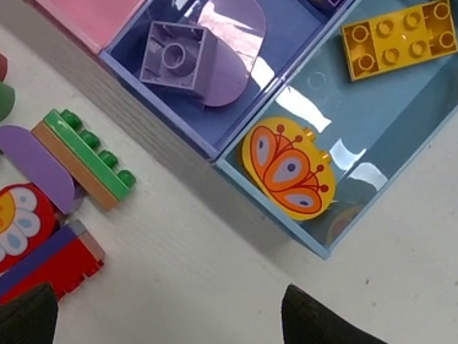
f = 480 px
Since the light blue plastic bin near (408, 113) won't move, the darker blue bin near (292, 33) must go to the right in the image to meet it.
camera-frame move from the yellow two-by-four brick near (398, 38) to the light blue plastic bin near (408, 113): 1.2 cm right, 3.9 cm down and 1.5 cm forward
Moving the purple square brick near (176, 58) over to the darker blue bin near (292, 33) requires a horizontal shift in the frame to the right.
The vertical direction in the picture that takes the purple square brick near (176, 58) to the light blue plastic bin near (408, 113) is down.
